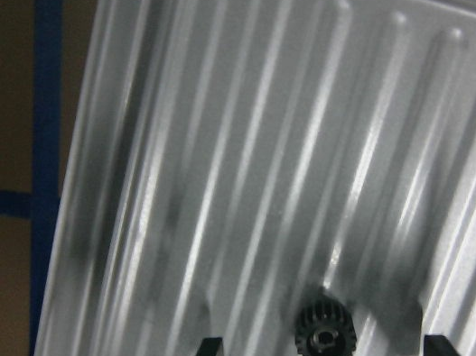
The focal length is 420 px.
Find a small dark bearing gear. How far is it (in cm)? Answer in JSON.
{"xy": [326, 338], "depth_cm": 14.8}
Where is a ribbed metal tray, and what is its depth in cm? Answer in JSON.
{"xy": [368, 143], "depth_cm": 14.4}
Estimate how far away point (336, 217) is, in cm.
14.9
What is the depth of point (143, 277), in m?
0.16
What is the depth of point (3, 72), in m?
0.15
